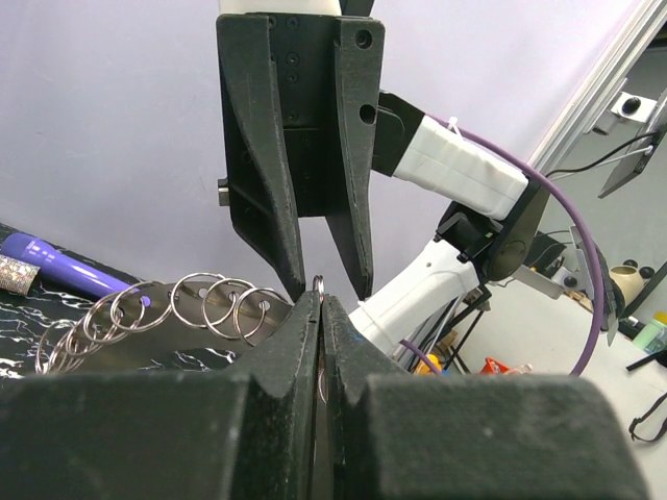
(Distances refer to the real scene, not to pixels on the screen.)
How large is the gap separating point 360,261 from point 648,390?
252.8cm

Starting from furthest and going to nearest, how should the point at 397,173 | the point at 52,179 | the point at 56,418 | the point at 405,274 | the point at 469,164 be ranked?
the point at 52,179, the point at 405,274, the point at 469,164, the point at 397,173, the point at 56,418

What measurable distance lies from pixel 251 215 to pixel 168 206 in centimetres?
52.8

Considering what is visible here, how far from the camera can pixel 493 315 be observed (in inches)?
113.98

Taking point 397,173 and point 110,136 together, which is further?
point 110,136

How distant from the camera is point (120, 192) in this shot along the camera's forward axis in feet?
2.166

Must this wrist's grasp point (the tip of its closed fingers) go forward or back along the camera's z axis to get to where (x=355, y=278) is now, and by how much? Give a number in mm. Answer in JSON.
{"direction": "forward", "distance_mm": 23}

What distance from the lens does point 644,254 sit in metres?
2.581

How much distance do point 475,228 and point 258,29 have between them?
0.365 meters

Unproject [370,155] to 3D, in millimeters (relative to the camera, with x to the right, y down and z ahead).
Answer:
(20, -44, 183)

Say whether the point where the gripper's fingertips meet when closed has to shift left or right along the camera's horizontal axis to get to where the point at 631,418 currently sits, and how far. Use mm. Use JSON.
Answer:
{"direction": "right", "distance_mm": 26}

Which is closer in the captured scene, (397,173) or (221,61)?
(221,61)

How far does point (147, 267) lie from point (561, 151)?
29.18 inches

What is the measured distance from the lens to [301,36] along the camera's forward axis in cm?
18.3

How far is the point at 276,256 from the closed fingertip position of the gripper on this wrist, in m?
0.037

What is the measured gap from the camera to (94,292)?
0.579m

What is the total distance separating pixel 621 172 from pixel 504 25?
0.293m

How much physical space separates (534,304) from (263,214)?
2.902 m

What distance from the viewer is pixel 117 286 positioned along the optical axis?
0.595 metres

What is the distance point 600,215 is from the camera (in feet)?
9.192

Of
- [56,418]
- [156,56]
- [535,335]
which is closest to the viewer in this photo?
[56,418]

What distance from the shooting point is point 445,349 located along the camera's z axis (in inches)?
121.21

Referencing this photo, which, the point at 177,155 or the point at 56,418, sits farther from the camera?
the point at 177,155

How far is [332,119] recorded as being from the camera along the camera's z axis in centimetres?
19.0

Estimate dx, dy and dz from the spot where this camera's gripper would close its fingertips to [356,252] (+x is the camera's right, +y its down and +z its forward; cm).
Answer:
(1.4, -1.8, 1.7)

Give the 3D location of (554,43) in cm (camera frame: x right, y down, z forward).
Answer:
(35.6, -32.7, 62.7)

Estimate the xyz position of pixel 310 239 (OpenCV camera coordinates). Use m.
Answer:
(-0.028, -0.026, 0.732)
